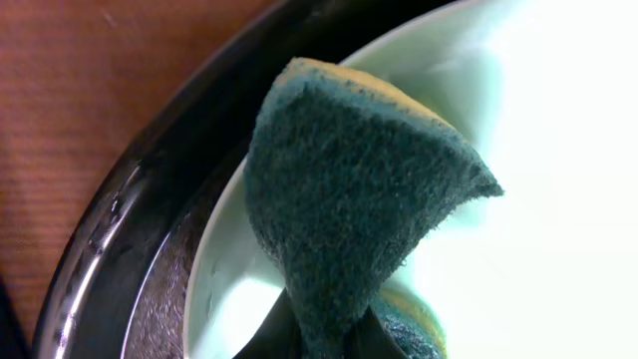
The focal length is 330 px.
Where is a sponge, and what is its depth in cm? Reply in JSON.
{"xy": [362, 171], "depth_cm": 7.4}
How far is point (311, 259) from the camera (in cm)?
7.4
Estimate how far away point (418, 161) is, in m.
0.076
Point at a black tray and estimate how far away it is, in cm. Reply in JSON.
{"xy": [112, 313], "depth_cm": 9.8}
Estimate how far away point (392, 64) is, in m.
0.082
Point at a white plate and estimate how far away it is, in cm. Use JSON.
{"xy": [516, 66], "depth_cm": 8.5}
